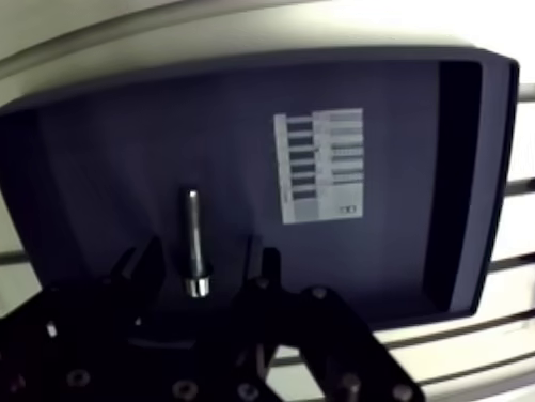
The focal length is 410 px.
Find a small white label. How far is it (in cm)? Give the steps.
Position in the image: (317, 137)
Edges: (278, 169), (363, 162)
Apparent size = sqrt((363 - 278)**2 + (169 - 162)**2) = 85 px
Real size ~ 3.6 cm
Distance = focal length * real size / apparent size = 410 * 3.6 / 85 = 17.4 cm
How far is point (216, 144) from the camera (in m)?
0.164
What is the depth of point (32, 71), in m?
0.149
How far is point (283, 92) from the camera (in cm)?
15.4
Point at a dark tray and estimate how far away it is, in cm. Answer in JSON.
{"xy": [100, 144], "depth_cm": 16.2}
